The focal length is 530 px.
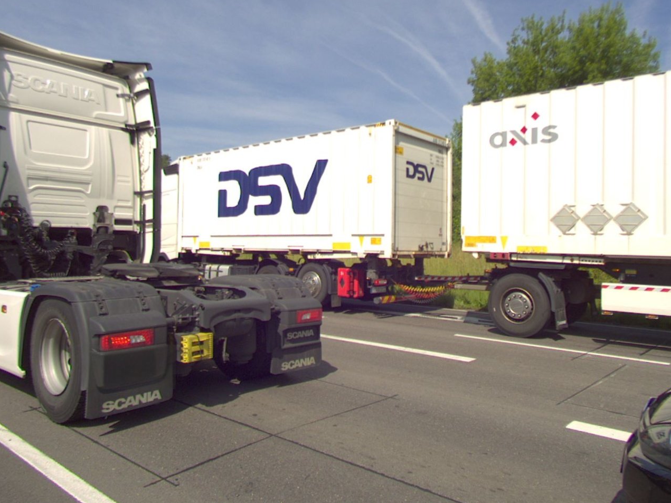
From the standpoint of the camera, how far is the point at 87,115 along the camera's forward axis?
7.32m

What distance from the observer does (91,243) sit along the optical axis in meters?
7.69

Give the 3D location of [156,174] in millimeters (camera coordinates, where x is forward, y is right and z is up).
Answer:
(7657, -2635, 1092)

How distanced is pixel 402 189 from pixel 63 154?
5.97 metres

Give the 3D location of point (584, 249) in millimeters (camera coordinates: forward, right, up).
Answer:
(8197, 3841, 29)

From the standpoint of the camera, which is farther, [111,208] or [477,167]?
[477,167]

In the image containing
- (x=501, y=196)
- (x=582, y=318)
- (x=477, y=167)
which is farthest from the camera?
(x=477, y=167)

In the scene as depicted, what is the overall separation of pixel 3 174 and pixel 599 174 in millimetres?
8282

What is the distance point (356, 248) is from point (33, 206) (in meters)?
6.14

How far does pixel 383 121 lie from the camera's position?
10421 millimetres

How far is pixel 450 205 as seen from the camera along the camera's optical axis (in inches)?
432

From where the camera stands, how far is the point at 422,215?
10.0m

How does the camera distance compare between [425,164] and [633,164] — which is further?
[425,164]

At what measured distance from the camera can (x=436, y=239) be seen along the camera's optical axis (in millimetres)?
10507

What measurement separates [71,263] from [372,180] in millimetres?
5764

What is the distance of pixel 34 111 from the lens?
22.2ft

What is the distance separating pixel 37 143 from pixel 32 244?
1.27m

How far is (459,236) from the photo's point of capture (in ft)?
36.9

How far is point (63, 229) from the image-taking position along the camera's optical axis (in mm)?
7098

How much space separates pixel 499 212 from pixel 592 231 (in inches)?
57.2

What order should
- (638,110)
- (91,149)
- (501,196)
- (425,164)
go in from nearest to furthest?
(91,149)
(638,110)
(501,196)
(425,164)

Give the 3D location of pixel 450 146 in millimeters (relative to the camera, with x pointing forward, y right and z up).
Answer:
(10991, 2412, 2136)

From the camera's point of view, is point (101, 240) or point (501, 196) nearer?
point (101, 240)
